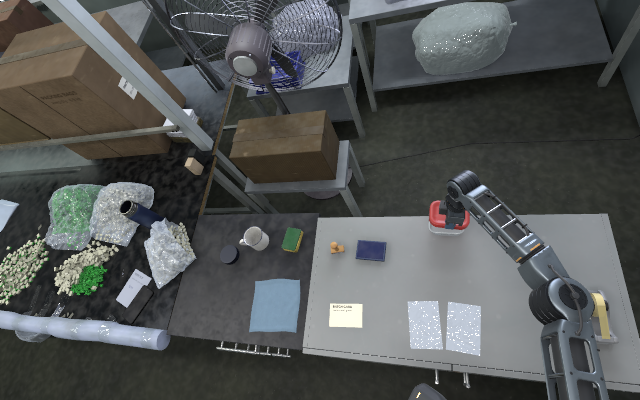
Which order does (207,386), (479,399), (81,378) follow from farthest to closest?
(81,378)
(207,386)
(479,399)

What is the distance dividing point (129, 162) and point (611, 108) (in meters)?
2.88

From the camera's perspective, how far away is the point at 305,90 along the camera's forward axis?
2.14 m

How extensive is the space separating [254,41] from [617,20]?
2338 mm

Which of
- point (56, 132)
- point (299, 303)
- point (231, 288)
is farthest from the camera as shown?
point (56, 132)

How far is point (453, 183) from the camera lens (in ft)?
3.10

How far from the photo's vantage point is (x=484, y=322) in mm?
1101

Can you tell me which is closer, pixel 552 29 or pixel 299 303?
pixel 299 303

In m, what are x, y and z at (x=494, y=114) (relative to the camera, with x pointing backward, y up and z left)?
(-2.295, 0.568, -1.158)

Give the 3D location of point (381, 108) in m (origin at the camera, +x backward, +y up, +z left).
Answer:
(-2.594, 0.687, -0.461)

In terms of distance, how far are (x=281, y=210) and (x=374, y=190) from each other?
2.206 ft

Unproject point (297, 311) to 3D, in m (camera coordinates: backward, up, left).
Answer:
(-1.332, -0.430, 0.087)

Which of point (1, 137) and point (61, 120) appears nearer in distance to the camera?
point (61, 120)

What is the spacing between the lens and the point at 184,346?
2241 mm

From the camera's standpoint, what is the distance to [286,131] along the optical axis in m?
1.72

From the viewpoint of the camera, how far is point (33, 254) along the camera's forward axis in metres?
1.88

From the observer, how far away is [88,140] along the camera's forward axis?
184.9 cm

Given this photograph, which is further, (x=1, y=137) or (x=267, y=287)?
(x=1, y=137)

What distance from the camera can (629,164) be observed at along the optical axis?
1.92 meters

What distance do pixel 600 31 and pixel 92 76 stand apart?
278.0 cm

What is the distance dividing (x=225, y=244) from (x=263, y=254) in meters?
0.20

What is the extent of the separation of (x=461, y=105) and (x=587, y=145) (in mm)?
772

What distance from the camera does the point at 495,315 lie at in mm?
1101
